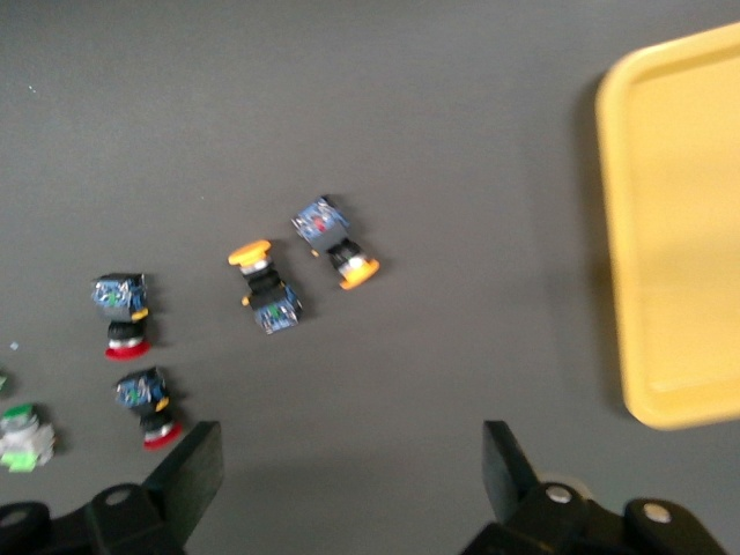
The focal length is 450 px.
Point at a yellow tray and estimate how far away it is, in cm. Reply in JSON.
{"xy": [668, 98], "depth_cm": 35.1}
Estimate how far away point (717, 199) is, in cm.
37.4
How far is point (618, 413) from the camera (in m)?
0.446
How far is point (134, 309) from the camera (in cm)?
41.2
